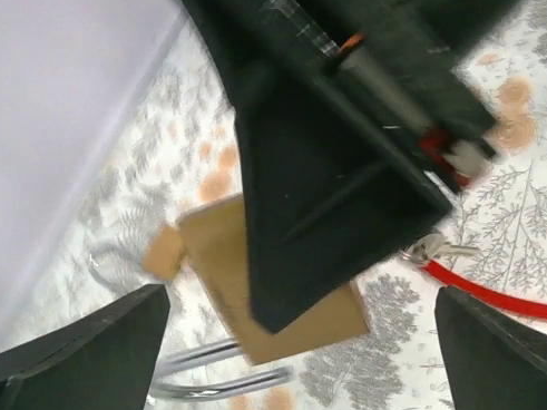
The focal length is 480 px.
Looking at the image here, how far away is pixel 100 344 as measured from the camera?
0.103 metres

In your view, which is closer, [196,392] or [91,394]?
[91,394]

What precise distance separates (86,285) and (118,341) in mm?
499

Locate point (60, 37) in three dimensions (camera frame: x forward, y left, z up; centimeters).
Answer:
(59.9, 25.3, 19.9)

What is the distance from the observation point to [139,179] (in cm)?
61.2

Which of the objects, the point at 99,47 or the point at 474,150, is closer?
the point at 474,150

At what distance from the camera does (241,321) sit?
0.177 m

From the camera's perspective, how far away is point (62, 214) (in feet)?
2.088

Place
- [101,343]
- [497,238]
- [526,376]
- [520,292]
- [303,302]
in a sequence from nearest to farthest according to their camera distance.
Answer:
[526,376] → [101,343] → [303,302] → [520,292] → [497,238]

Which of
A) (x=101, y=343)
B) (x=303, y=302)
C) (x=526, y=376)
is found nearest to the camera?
(x=526, y=376)

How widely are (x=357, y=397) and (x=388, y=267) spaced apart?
0.384 ft

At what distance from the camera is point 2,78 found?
55.4 cm

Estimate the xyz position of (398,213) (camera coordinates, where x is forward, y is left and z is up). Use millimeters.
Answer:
(133, -35, -2)

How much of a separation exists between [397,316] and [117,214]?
367 millimetres

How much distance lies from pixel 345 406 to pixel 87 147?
0.472 meters

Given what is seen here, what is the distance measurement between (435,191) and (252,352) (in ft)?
0.326

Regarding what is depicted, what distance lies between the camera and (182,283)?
20.41 inches

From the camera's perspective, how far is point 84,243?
60.6 centimetres

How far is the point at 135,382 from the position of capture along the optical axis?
0.123 metres

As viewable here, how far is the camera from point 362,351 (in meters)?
0.408

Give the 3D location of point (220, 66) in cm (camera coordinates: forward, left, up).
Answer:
(12.3, 1.3, 3.5)

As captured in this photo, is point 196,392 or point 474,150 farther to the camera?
point 196,392

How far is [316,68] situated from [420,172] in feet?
0.122
